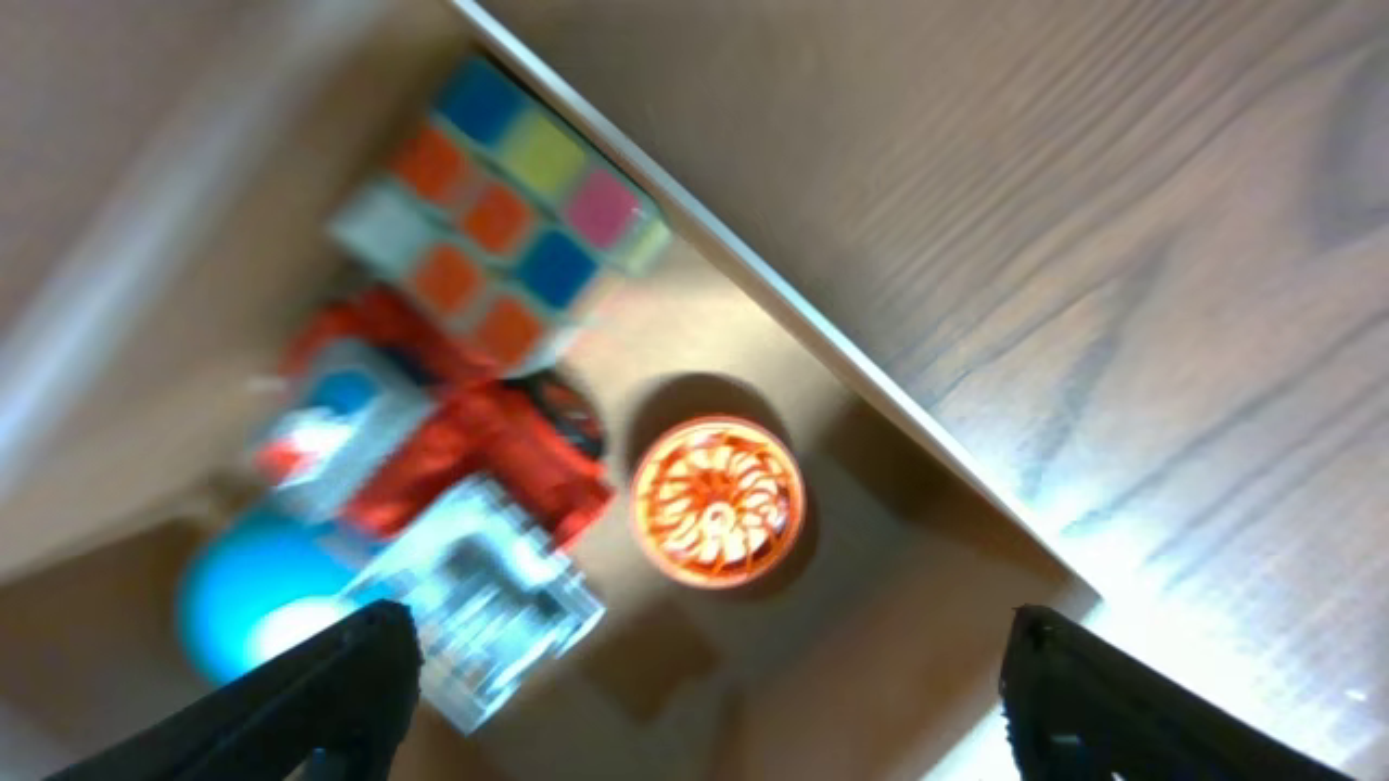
(1) With respect to the picture, does the orange round toy located at (719,506) head down or up to reach the colour-tiled cube located at (495,196)?
Solution: up
(2) Determine whether the blue ball must move left or right to become horizontally centred in the image.
Solution: right
(3) Move the red toy located at (467,445), not the camera: which way, horizontally, gets it centred in the image?
Solution: right
